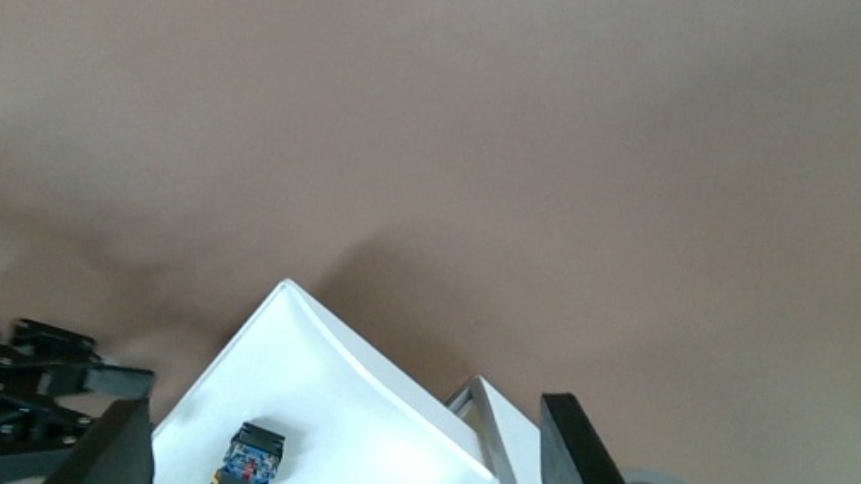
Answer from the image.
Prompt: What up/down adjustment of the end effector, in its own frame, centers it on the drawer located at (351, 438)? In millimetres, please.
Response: down: 166

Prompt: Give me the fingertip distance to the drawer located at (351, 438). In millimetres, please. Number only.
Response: 330

